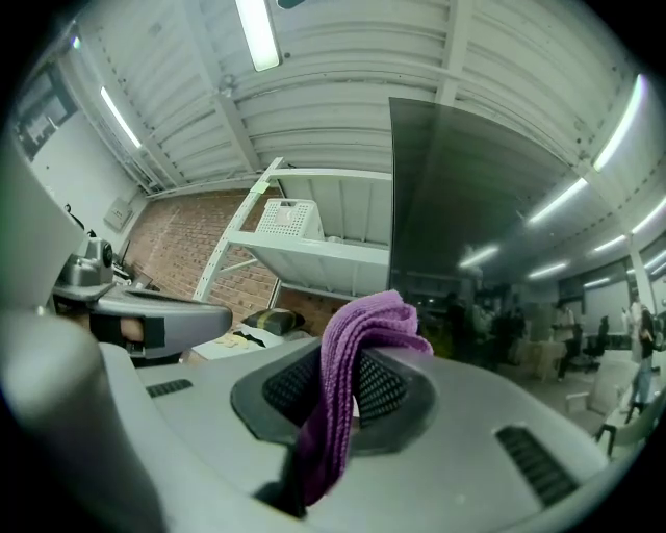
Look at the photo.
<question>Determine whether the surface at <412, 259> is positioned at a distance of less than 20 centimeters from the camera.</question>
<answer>yep</answer>
